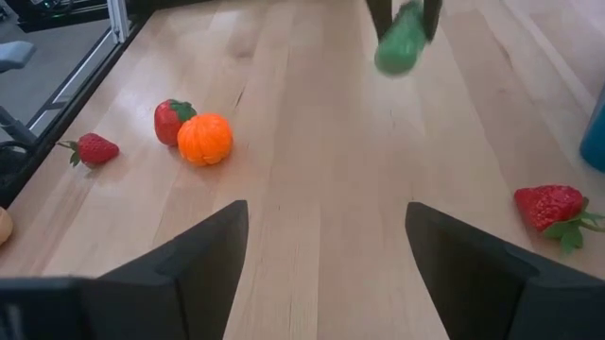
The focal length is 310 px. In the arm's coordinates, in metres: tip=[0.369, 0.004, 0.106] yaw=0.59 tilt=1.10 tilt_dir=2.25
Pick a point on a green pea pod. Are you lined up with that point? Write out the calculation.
Green pea pod: pixel (404, 41)
Where the gripper would land if lowered vertically: (353, 319)
Offset right in the image ≈ 0.059 m
Offset up in the image ≈ 0.152 m
Image right, in the arm's axes = (cos(yaw), sin(yaw)) = (cos(0.59), sin(0.59)) = (0.831, 0.556)
Image up, in the arm's axes = (-sin(yaw), cos(yaw)) = (-0.556, 0.831)
Move = offset right * image right + offset up * image up = 0.059 * (0.831, 0.556) + 0.152 * (-0.556, 0.831) = (-0.035, 0.159) m
Target = tip + move = (0.369, 0.004) + (-0.035, 0.159) = (0.334, 0.163) m
Length of the move = sqrt((-0.035)^2 + 0.159^2) = 0.163 m
Lined up (within 0.02 m)? 0.163 >= 0.02, so no
